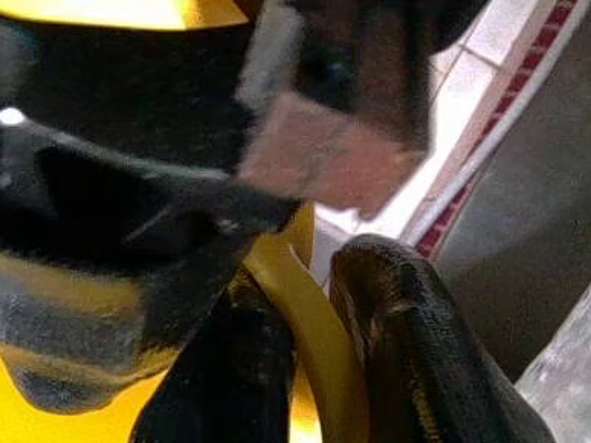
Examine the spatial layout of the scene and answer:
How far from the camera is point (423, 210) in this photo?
53.9cm

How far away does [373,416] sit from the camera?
7.4 centimetres

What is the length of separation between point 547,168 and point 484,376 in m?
0.43

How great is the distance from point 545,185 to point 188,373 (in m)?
0.44

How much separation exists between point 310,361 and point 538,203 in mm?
426

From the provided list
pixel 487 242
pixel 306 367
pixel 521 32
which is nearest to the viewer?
pixel 306 367

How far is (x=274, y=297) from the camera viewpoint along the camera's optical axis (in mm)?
78

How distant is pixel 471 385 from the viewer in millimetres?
64

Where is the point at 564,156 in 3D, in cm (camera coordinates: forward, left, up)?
(46.0, -20.0, 4.8)

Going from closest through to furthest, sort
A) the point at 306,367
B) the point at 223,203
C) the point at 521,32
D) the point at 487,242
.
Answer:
the point at 223,203 → the point at 306,367 → the point at 487,242 → the point at 521,32

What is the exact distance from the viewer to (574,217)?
0.46 meters

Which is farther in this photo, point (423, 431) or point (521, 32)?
point (521, 32)

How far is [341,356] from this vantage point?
77 mm

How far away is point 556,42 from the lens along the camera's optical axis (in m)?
0.47

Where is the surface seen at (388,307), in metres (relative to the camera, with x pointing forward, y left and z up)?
(0.077, -0.012, -0.011)

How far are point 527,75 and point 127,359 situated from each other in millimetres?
468

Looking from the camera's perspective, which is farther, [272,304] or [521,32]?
[521,32]

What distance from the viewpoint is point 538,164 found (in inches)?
18.17

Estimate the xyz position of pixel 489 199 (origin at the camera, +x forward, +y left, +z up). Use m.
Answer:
(0.464, -0.146, 0.016)

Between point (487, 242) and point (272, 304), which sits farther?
point (487, 242)

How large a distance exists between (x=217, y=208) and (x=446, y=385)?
31 millimetres

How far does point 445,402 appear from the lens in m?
0.06

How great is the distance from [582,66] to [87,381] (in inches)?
18.67
